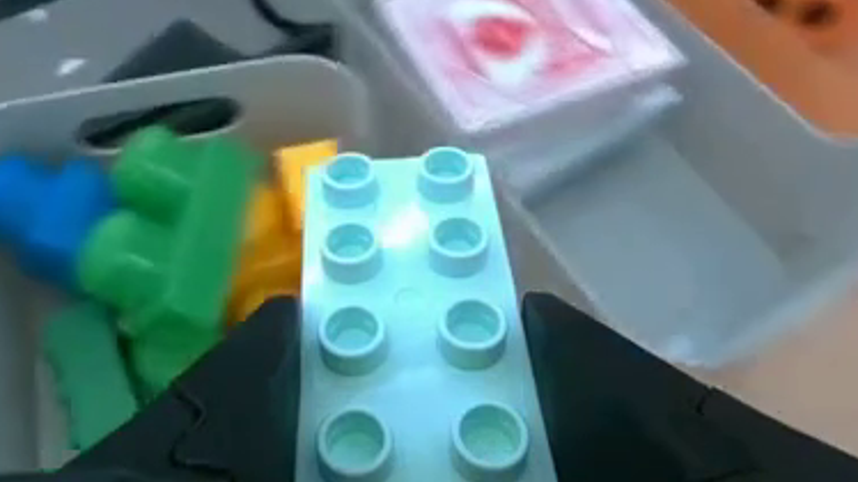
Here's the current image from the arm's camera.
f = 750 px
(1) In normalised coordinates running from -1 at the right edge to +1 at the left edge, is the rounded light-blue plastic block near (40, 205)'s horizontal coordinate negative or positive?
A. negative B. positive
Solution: B
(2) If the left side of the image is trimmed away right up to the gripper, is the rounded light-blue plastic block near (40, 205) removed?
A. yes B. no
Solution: A
